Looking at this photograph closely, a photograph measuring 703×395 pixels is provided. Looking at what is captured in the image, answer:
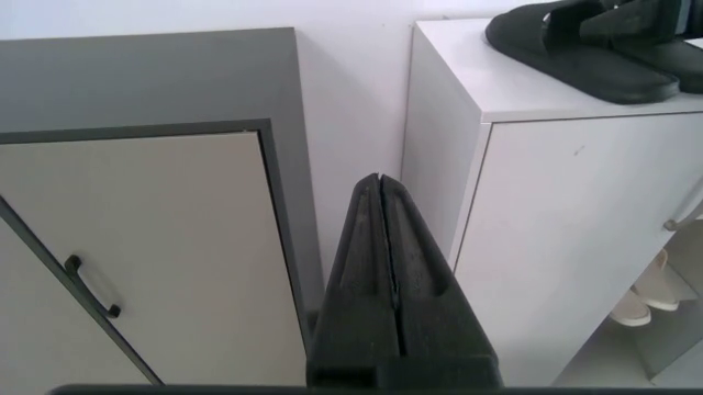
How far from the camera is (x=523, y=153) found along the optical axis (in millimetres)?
335

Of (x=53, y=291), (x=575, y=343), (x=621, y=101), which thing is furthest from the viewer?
(x=575, y=343)

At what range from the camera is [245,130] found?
310mm

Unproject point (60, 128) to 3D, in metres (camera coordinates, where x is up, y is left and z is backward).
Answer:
(0.063, 0.247, -0.302)

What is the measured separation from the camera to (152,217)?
14.37 inches

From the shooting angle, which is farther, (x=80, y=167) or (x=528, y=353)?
(x=528, y=353)

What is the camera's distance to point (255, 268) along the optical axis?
1.385 feet

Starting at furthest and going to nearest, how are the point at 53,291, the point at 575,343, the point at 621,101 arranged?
1. the point at 575,343
2. the point at 53,291
3. the point at 621,101

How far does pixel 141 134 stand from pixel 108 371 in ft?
1.542

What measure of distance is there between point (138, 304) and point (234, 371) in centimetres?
21.5

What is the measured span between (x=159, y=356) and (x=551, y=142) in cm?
60.3

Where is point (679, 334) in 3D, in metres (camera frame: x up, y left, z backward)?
(-0.217, -0.541, -0.589)

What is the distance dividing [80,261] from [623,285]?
27.17 inches

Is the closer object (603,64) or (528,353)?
(603,64)

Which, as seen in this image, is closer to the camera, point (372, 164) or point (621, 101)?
point (621, 101)

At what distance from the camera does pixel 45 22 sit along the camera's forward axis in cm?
47.2

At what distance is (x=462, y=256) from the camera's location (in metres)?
0.428

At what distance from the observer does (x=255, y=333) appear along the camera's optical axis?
1.694ft

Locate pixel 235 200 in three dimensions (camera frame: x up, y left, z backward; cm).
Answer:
(0.2, 11.5, -35.6)

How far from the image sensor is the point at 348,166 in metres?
0.639

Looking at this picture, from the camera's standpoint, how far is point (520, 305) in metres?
0.505

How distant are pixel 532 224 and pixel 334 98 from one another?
13.10 inches

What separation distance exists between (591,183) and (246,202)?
1.149 feet
